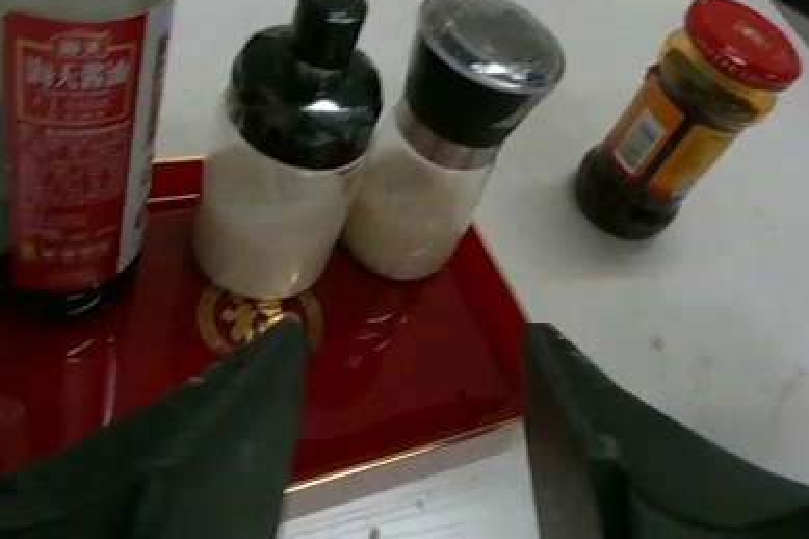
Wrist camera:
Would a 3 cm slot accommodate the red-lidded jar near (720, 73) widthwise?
No.
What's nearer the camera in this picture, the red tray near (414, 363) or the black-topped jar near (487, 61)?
It's the black-topped jar.
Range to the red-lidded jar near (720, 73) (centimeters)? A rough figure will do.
Roughly 39 cm.
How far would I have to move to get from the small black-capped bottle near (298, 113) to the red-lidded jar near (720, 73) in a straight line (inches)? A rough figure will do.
Just about 9 in.
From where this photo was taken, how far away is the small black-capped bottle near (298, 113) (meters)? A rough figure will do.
0.29 m.
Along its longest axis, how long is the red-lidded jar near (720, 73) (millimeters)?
Somewhere around 141 mm.
